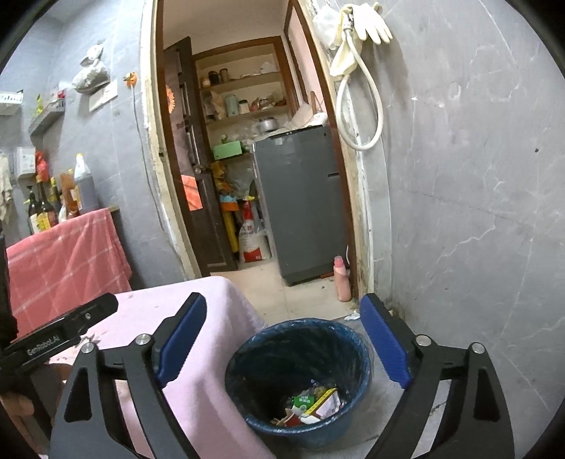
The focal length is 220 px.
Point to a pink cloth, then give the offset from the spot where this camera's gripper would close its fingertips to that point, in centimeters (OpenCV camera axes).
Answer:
[198,399], offset (-10.3, 16.8, 7.0)

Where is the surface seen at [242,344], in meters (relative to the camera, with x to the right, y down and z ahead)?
(-0.079, 0.227, 0.406)

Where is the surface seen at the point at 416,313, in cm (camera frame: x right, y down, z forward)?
(51.6, 29.6, 66.5)

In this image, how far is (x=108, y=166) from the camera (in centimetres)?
63.6

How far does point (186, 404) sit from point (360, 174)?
31.86 inches

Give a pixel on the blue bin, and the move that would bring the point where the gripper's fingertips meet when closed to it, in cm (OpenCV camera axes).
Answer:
[300, 374], offset (5.3, 32.9, 35.5)

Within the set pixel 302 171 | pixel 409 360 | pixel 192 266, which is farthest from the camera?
pixel 302 171

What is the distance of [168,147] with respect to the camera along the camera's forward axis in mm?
723

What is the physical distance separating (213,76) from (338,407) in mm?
2416

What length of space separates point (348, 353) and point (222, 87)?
2187 millimetres

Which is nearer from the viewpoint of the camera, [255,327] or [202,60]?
[255,327]

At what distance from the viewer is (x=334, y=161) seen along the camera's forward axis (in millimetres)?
1093

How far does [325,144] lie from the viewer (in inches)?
41.85

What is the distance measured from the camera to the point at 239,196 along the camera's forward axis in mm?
1809

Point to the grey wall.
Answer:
[477, 212]

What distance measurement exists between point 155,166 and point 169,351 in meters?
0.788

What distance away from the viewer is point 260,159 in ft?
3.417

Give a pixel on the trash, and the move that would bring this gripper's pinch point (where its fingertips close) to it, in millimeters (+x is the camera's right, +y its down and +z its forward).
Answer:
[311, 406], offset (73, 371, 265)

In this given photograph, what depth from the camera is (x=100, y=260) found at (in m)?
0.533

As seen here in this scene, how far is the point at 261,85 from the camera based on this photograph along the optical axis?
1.749 metres

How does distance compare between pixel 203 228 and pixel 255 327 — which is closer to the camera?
pixel 255 327
